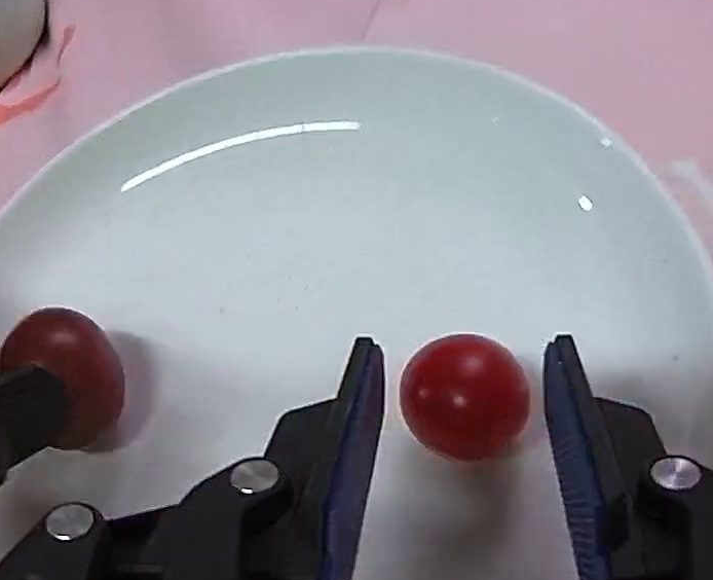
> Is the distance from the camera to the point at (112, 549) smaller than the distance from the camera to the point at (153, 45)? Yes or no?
yes
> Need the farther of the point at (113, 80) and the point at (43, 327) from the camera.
the point at (113, 80)
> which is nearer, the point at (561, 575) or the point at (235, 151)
the point at (561, 575)
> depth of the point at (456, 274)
18.5 cm
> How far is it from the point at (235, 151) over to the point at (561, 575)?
17.7 cm
